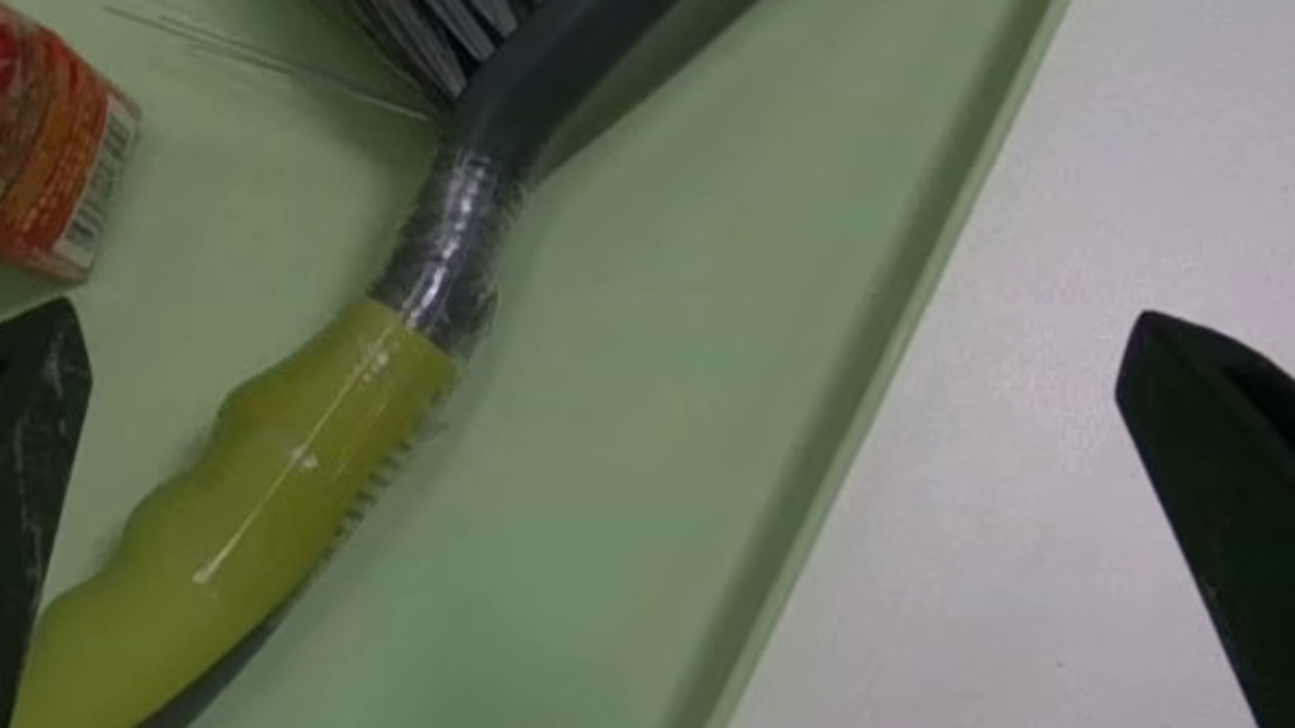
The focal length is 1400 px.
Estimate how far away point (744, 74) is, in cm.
26.0
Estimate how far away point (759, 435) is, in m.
0.245
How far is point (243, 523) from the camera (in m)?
0.211
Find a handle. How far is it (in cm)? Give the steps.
Pixel: (230, 534)
Edges: (124, 527), (252, 638)
Apparent size = √((252 - 124)² + (638 - 527)²) = 169 px
True size ≈ 2.6 cm
Depth = focal length × true size / apparent size = 1400 × 2.6 / 169 = 21.5 cm
